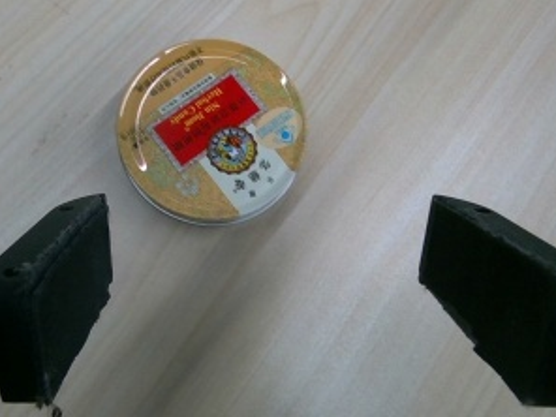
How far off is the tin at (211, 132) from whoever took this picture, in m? I'd estimate 0.148m.
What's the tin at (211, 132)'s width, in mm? Probably around 68mm.
